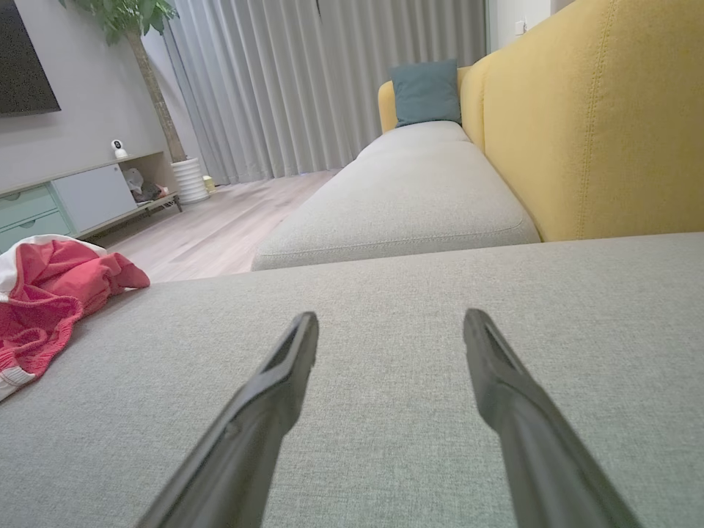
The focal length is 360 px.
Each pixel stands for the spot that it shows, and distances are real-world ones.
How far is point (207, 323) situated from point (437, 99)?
2628mm

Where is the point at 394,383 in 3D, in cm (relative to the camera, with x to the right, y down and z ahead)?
(2.9, 8.2, 24.1)

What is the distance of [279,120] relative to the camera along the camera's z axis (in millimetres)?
3865

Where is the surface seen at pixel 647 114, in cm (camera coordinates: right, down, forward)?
(38.0, -19.5, 43.9)

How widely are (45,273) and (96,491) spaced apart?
0.363 m

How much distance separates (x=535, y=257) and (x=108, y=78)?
11.950 ft

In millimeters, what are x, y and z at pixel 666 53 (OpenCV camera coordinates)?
(383, -258, 411)

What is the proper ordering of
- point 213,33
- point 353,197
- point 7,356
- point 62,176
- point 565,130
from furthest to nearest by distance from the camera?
point 213,33 → point 62,176 → point 353,197 → point 565,130 → point 7,356

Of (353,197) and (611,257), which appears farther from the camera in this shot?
(353,197)

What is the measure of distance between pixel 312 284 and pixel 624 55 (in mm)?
480

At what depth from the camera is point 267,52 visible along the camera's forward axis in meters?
3.634

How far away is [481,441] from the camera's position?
0.189 meters

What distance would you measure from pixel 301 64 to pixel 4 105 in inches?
90.05

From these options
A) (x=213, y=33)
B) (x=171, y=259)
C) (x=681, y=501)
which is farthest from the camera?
(x=213, y=33)

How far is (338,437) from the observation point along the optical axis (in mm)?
214

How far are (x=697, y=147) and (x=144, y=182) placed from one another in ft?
11.239

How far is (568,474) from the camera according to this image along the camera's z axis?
55mm

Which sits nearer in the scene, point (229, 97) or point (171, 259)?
point (171, 259)

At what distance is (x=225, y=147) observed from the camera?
4.072 m

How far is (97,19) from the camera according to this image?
9.598 feet

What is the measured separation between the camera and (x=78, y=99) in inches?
109.08

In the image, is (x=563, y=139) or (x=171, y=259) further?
(x=171, y=259)

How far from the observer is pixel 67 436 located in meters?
0.273
